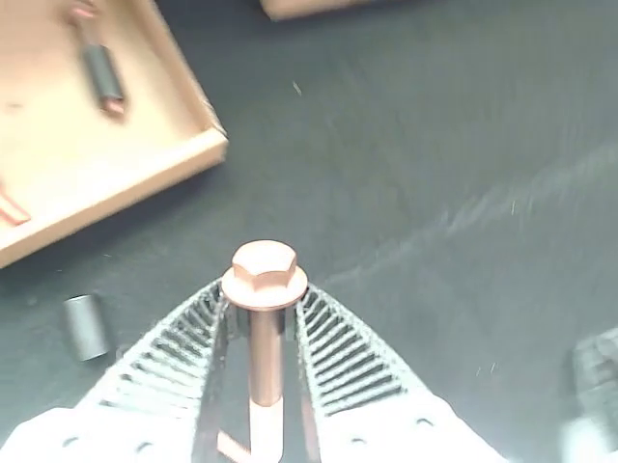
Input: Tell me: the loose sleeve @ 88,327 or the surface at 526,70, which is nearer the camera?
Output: The loose sleeve @ 88,327.
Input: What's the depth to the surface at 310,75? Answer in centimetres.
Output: 30.7 centimetres.
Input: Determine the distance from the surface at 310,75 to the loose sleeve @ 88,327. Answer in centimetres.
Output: 21.4 centimetres.
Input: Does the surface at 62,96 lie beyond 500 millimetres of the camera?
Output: No.
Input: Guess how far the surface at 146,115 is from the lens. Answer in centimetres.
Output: 27.5 centimetres.
